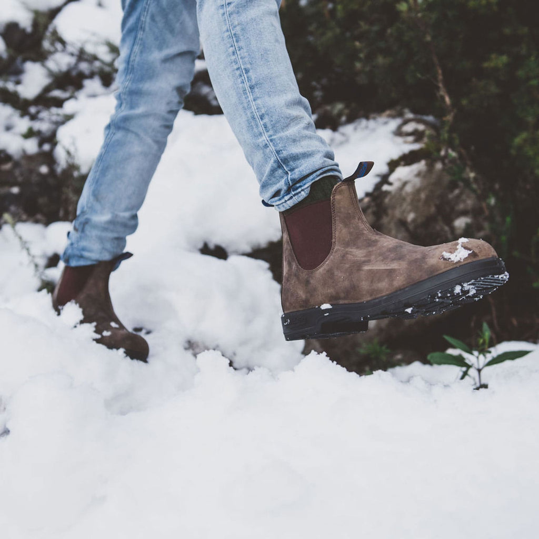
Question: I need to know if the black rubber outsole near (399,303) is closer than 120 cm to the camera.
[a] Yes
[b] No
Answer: a

